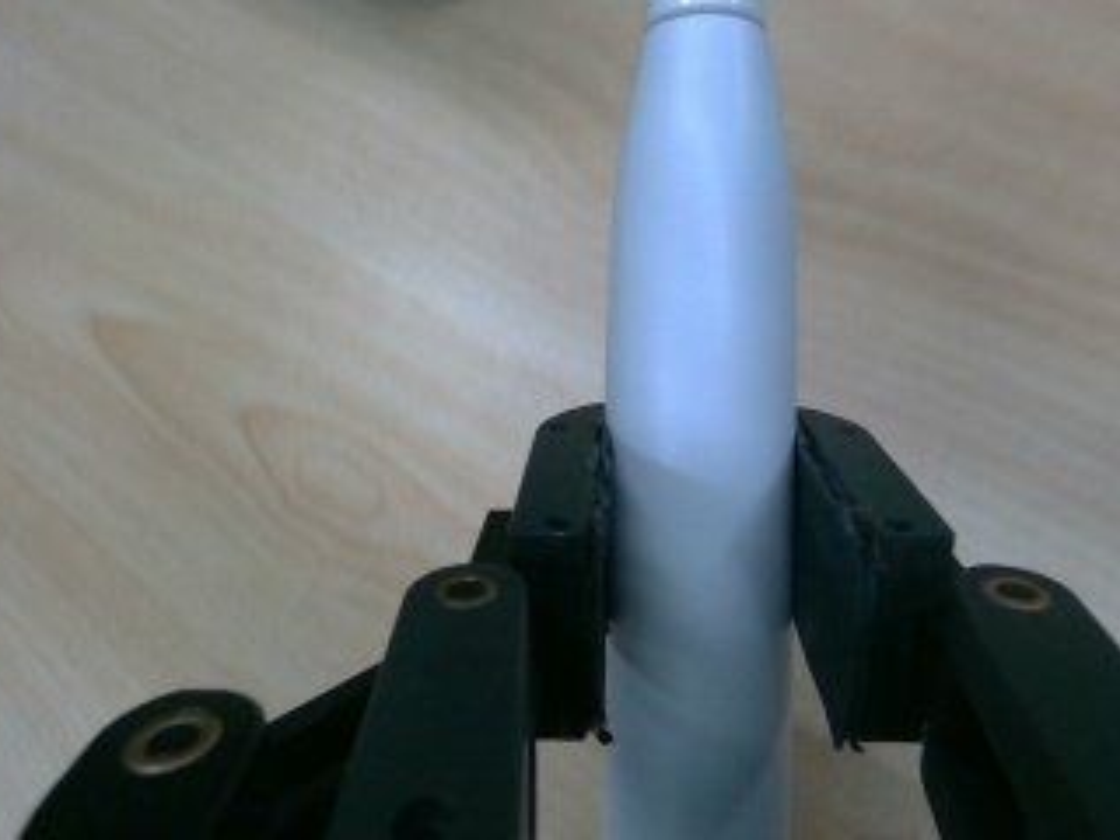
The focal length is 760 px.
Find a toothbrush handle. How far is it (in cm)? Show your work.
Pixel: (698, 351)
Opposite edges: (610, 419), (792, 420)
Size in the image = sqrt((792 - 610)^2 + (420 - 419)^2) = 182 px
Real size ≈ 2.3 cm
Distance from the camera = focal length * real size / size in the image = 760 * 2.3 / 182 = 9.6 cm
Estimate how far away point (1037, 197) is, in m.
0.170
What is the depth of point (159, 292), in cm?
20.0
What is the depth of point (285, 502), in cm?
17.7
